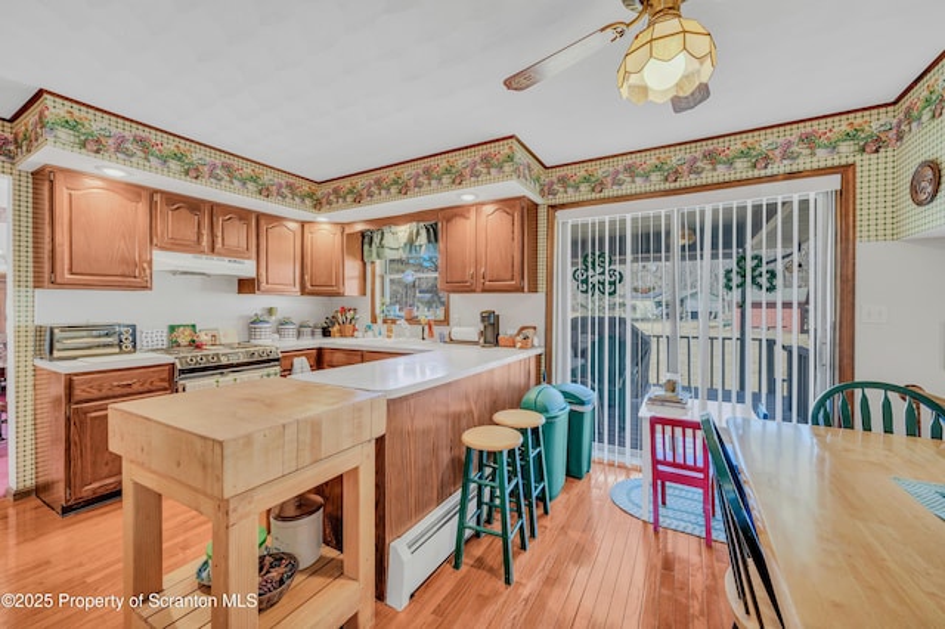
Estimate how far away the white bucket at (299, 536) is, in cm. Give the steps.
Edges: (301, 494), (301, 570)
Real size: about 29.6 cm
Apparent size = 570 - 494 = 76 px
Focal length: about 400 px
Depth = focal length * real size / apparent size = 400 * 29.6 / 76 = 155.8 cm
